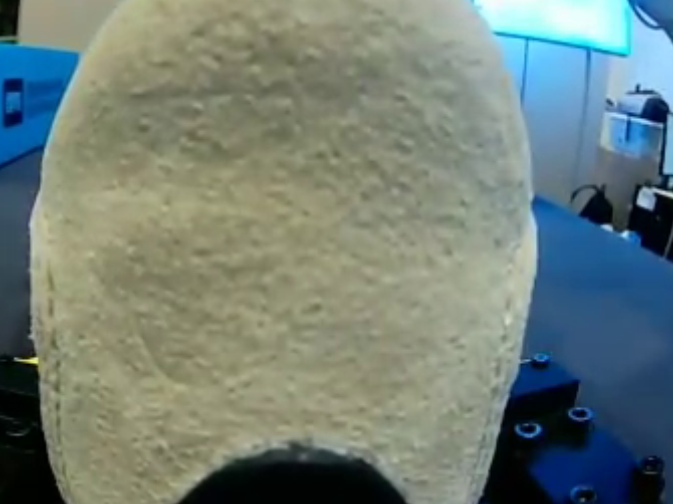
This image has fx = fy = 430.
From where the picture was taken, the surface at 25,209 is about 265 mm away.
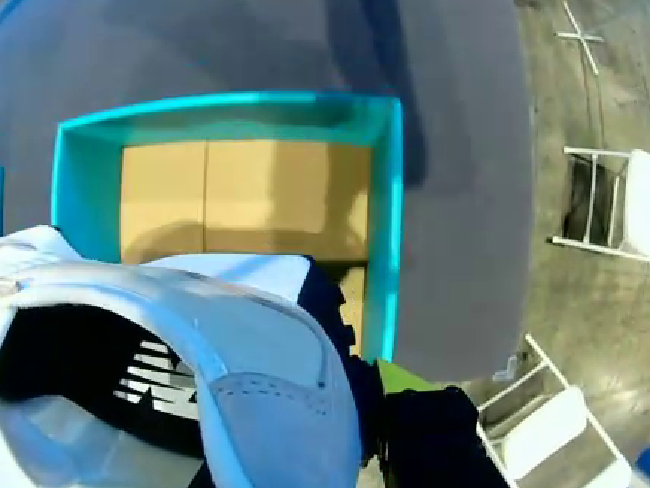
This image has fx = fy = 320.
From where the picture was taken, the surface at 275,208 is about 388 mm away.
